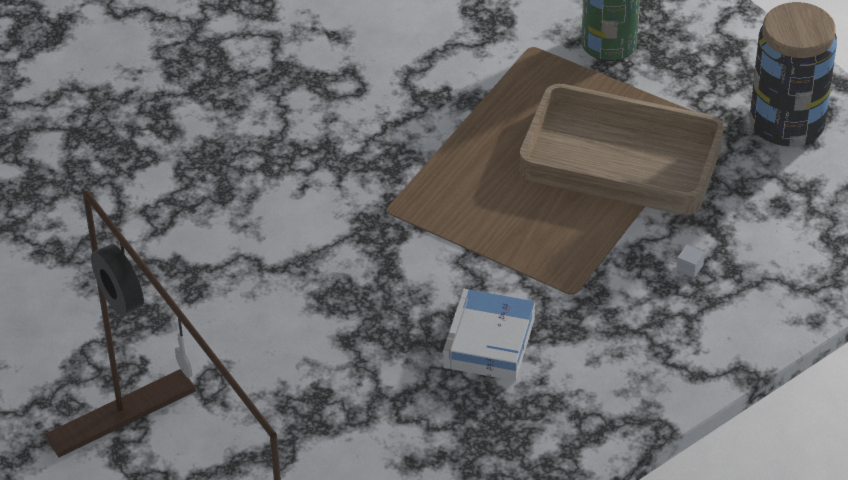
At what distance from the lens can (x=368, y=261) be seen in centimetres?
274.1

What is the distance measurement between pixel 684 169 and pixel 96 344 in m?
0.687

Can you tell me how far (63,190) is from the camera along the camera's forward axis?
9.260 ft

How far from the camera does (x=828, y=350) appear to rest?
266.7 cm

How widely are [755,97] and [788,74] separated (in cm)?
7.4

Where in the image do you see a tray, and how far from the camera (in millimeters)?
(622, 149), 2847 millimeters

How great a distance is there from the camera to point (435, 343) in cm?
265.9

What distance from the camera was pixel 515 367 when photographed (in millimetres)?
2605

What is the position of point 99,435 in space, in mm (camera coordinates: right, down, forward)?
(-332, 200, 2571)

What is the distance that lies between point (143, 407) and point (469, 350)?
34.2 cm

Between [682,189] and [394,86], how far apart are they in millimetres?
369

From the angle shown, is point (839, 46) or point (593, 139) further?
point (839, 46)

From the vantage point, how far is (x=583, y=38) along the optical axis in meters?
2.956

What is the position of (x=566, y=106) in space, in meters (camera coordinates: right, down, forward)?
(0.164, -0.154, 2.897)

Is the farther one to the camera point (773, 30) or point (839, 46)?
point (839, 46)

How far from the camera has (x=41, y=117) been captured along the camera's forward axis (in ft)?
9.528

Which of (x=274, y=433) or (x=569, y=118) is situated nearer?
(x=274, y=433)

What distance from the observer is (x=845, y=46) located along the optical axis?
4061mm
